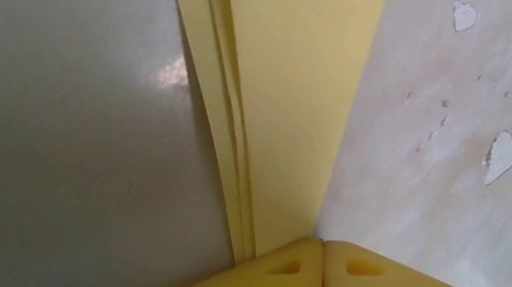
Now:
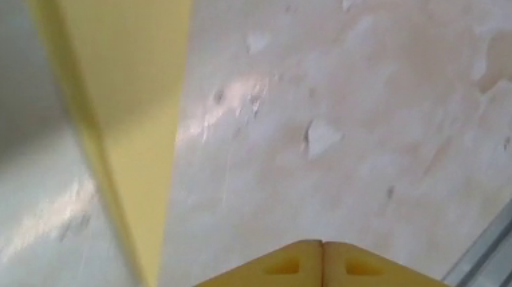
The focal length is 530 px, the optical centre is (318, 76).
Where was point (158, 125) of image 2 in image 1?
[327, 138]
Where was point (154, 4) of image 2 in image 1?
out of view
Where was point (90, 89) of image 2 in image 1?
[245, 77]
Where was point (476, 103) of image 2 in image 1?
out of view
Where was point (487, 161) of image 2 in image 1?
out of view
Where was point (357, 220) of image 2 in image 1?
out of view
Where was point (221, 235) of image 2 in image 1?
out of view
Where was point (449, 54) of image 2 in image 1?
out of view
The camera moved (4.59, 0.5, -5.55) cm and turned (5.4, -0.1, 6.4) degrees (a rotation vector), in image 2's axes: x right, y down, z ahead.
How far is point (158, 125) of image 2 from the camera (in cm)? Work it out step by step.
In image 1: (327, 138)
Lens distortion: small
Without the rotation = (327, 138) rotated by (-5.4, 0.1, -6.4) degrees = (338, 188)
Shift in x = 338 − 158 = 180 px
Pixels from centre = 338 − 318 = 20 px
Depth = (focal length × move right − pixels from centre × move ahead) ÷ shift = (530 × 4.59 − 20 × (-5.55)) ÷ 180 = (2432.7 − (-111)) ÷ 180 = 2543.7 ÷ 180 = 14.1 cm
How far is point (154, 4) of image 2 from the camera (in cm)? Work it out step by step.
In image 1: out of view, so can't triangulate
Depth by eye ≈ 13.6 cm
